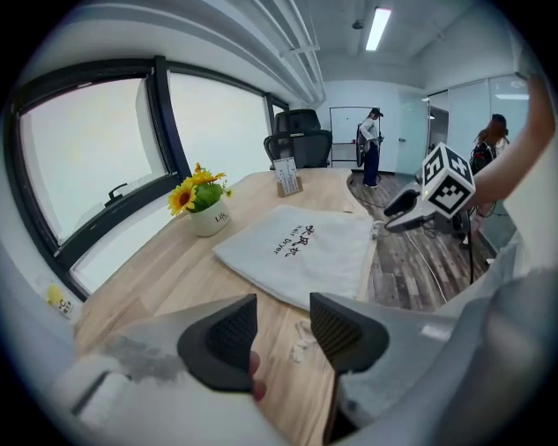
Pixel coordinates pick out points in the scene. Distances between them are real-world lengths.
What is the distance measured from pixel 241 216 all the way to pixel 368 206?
6.835ft

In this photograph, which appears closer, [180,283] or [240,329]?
[240,329]

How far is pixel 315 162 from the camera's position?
3.360 ft

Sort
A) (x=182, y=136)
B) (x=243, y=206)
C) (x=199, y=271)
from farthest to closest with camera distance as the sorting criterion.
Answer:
(x=182, y=136) → (x=243, y=206) → (x=199, y=271)

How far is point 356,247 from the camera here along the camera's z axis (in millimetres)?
212

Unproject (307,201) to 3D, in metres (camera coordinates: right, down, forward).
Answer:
(0.100, -0.077, 0.465)

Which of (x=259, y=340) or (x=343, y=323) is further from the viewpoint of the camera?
(x=259, y=340)

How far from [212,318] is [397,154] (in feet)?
14.674

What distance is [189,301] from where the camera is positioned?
0.196 meters

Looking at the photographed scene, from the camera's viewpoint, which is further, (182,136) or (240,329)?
(182,136)

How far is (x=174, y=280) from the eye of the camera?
0.241 meters

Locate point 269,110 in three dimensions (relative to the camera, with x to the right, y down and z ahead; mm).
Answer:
(-156, -1704, 1681)

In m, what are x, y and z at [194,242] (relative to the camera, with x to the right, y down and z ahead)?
(-0.249, 0.057, 0.354)

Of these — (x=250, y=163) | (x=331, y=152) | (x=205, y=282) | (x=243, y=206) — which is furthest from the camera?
(x=331, y=152)

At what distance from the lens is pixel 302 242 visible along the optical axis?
274 millimetres

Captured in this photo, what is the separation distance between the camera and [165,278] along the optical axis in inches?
9.72

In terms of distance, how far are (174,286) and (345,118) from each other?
392.0cm

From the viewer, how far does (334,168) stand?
2.749ft

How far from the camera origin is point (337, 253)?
221 mm

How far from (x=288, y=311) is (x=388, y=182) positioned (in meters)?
3.739

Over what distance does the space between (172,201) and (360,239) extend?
43.7 cm

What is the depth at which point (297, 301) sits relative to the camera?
6.73 inches

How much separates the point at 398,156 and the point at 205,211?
4.394 m
